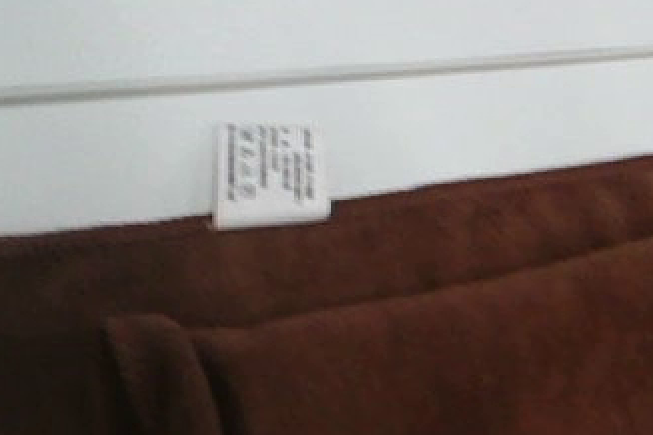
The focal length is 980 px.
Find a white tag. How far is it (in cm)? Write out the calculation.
Pixel: (270, 174)
Edges: (214, 178), (321, 171)
Apparent size = sqrt((321 - 214)**2 + (178 - 171)**2) = 107 px
True size ~ 2.6 cm
Depth = focal length * true size / apparent size = 980 * 2.6 / 107 = 23.8 cm
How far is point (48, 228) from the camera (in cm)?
21.7
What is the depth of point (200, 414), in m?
0.21
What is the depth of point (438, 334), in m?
0.24
